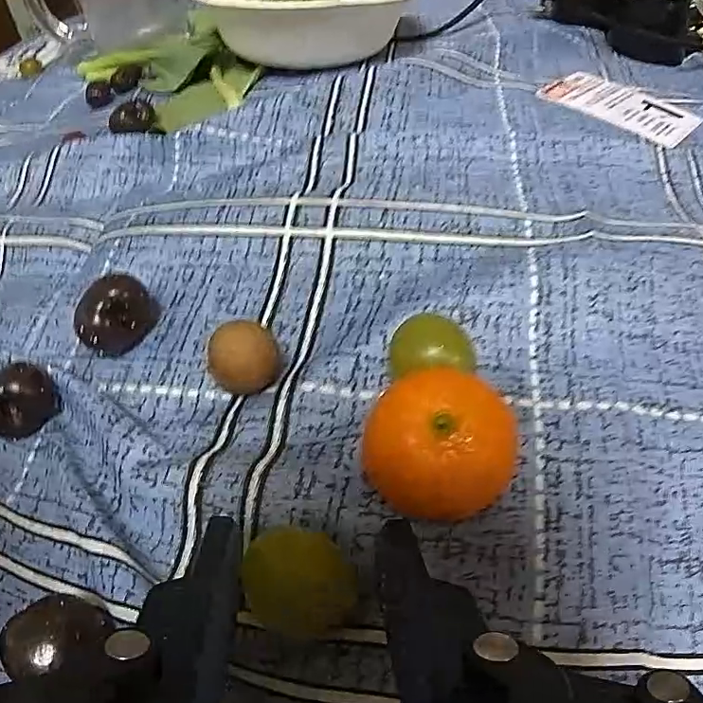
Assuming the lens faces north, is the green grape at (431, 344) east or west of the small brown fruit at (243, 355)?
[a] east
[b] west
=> a
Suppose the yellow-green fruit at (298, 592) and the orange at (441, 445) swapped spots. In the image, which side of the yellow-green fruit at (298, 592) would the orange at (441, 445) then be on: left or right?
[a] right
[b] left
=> b
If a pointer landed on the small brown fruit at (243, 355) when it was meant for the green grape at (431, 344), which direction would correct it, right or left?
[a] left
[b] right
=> b
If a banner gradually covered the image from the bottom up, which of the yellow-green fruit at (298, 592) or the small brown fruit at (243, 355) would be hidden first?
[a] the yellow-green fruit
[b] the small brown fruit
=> a
